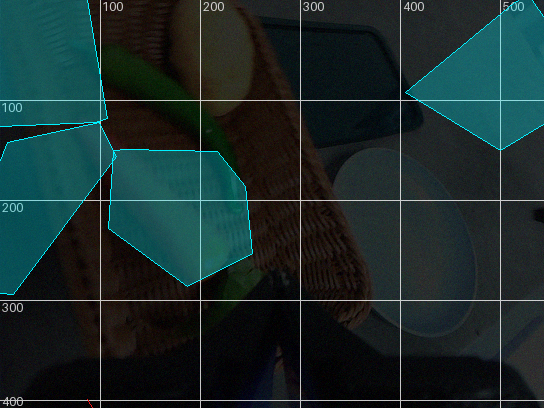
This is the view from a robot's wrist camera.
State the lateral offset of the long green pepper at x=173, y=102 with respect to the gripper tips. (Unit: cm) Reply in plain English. To line the gripper up with the long green pepper at x=173, y=102, it needs to move 7.9 cm left.
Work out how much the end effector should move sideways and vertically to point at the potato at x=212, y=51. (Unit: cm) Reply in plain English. To aim the arm at the potato at x=212, y=51, jog it 4.9 cm left and 7.8 cm up.
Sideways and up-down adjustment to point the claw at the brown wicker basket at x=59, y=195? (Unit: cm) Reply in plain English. For the TCP to aim directly at the brown wicker basket at x=59, y=195, the required in-plane correction is 11.8 cm left and 0.3 cm up.
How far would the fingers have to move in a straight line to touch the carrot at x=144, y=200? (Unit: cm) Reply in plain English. The straight-line distance between the gripper tips and the carrot at x=144, y=200 is 15.2 cm.
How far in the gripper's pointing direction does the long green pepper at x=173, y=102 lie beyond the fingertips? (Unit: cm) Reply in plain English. Along where the gripper points, the separation between its tips and the long green pepper at x=173, y=102 is 18.5 cm.
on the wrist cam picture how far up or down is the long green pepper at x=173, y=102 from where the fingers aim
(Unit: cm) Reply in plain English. In the eye-in-hand camera, the up/down gap between the gripper's aim and the long green pepper at x=173, y=102 is 4.2 cm up.
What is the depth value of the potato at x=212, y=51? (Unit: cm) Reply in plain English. The distance between the camera and the potato at x=212, y=51 comes out to 29.1 cm.
